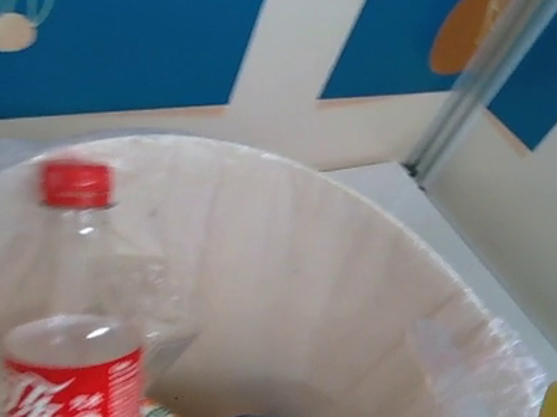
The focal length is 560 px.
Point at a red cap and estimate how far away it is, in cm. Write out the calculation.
Pixel: (74, 183)
Edges: (41, 183), (112, 183)
Size in the image = 112 - 41 = 71 px
Actual size: about 3.0 cm
Distance = focal length * actual size / size in the image = 560 * 3.0 / 71 = 23.7 cm
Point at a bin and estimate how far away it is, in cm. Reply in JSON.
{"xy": [322, 312], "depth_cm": 34.2}
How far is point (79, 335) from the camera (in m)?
0.25
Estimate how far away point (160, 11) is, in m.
0.48
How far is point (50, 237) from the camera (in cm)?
26.5
